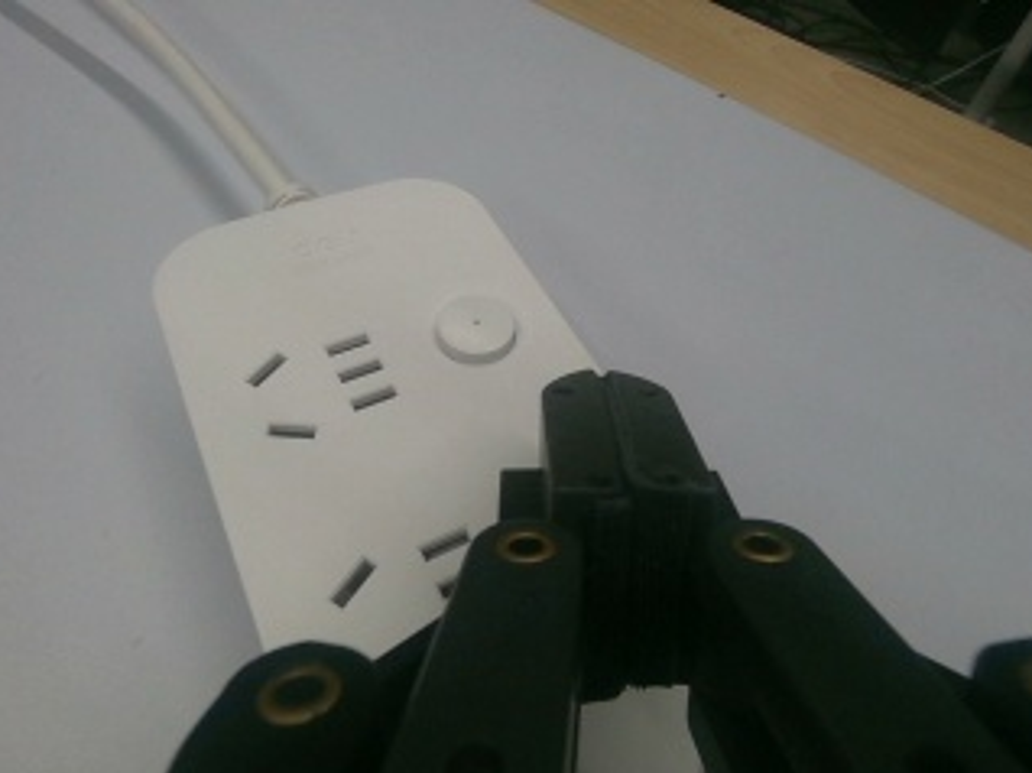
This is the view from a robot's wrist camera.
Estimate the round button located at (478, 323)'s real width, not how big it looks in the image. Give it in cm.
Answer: I'd estimate 1.4 cm.
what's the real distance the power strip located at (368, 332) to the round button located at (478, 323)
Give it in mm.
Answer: Looks like 20 mm.
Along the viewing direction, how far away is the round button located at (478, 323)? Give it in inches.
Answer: I'd estimate 5.0 in.
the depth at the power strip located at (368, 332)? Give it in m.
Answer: About 0.125 m.
